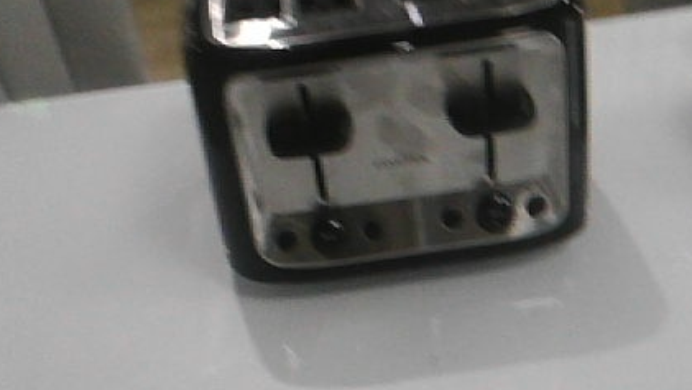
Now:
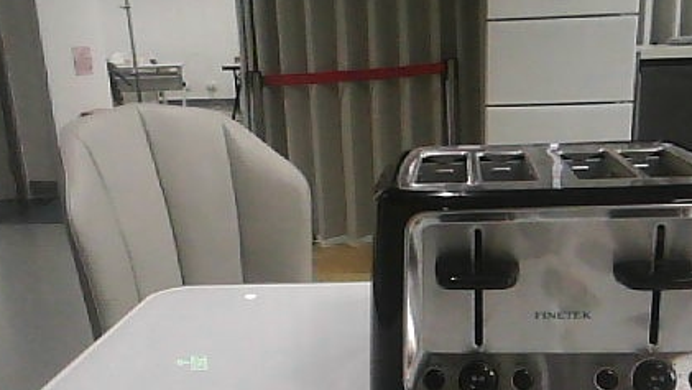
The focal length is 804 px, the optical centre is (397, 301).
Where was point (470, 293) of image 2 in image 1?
[307, 156]
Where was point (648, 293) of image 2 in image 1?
[481, 134]
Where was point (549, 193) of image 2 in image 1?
[371, 39]
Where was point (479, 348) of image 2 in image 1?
[325, 203]
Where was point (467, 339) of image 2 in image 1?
[312, 196]
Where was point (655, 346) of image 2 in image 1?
[493, 180]
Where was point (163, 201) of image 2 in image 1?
out of view
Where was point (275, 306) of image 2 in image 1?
[106, 131]
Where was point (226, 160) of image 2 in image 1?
out of view
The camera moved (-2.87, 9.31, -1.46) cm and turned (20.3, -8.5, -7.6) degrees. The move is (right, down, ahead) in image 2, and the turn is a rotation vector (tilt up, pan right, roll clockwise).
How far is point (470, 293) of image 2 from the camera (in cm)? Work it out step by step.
In image 1: (307, 156)
Lens distortion: small
With the camera's turn undone = (307, 156) rotated by (-20.3, 8.5, 7.6) degrees = (428, 441)
Parallax in y = 441 - 293 = 148 px
Pixels from centre = 441 - 301 = 140 px
Depth = (focal length · move down - pixels from centre · move ahead) / parallax = (804 · 9.31 - 140 · (-1.46)) / 148 = (7485.24 - (-204.4)) / 148 = 7689.64 / 148 = 52.0 cm
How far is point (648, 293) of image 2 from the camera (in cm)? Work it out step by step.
In image 1: (481, 134)
Lens distortion: small
With the camera's turn undone = (481, 134) rotated by (-20.3, 8.5, 7.6) degrees = (607, 442)
Parallax in y = 442 - 293 = 149 px
Pixels from centre = 442 - 301 = 141 px
Depth = (focal length · move down - pixels from centre · move ahead) / parallax = (804 · 9.31 - 141 · (-1.46)) / 149 = (7485.24 - (-205.86)) / 149 = 7691.1 / 149 = 51.6 cm
